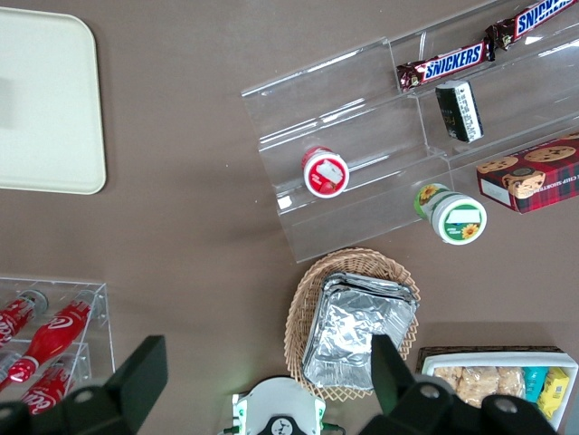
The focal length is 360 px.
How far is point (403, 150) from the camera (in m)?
0.576
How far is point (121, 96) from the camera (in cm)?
53.1
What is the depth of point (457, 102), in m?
0.419
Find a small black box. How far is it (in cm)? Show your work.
Pixel: (457, 103)
Edge pixels: (450, 81), (469, 141)
Span in the image = √((469 − 450)² + (141 − 81)²) = 63 px
Real span ≈ 7.6 cm
Distance from the camera = focal length × real span ÷ span in the image = 360 × 7.6 ÷ 63 = 43.4 cm
